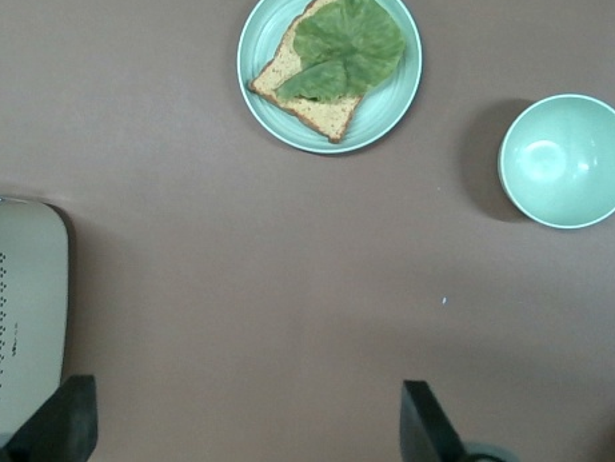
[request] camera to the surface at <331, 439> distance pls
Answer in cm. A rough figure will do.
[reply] Approximately 60 centimetres.
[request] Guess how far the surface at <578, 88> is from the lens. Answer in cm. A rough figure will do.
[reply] Approximately 57 centimetres.
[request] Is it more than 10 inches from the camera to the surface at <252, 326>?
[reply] Yes.
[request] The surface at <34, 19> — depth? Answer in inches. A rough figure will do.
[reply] Approximately 22 inches.
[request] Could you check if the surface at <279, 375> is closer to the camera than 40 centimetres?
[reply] No.
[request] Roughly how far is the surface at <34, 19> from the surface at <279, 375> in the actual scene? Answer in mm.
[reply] Approximately 500 millimetres.
